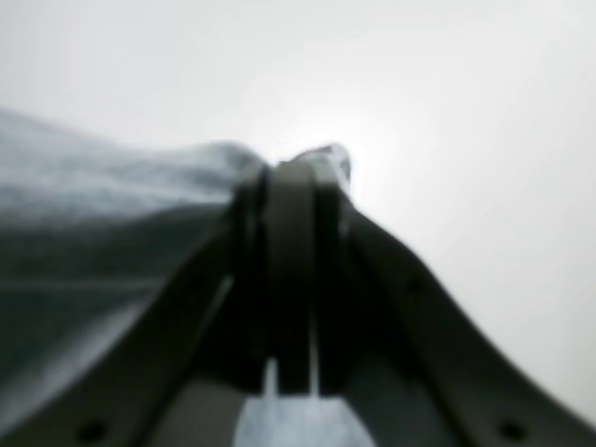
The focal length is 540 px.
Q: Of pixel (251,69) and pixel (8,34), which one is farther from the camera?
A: The farther one is pixel (251,69).
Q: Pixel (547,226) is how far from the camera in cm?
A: I'd estimate 38.5 centimetres.
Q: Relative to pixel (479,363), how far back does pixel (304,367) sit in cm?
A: It's 3.0 centimetres deeper.
